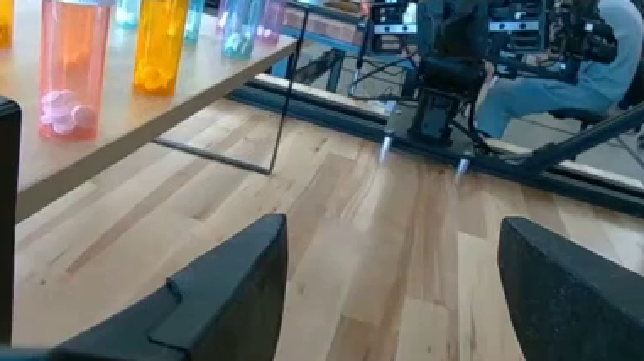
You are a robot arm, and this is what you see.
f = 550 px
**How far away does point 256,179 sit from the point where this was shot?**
0.575 m.

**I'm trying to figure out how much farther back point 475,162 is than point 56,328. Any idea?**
0.408 m.

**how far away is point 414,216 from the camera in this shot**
0.576 m.

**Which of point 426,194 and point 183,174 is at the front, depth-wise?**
Point 183,174.

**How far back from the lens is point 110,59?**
0.333 m.

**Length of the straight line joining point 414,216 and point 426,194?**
0.072 m.

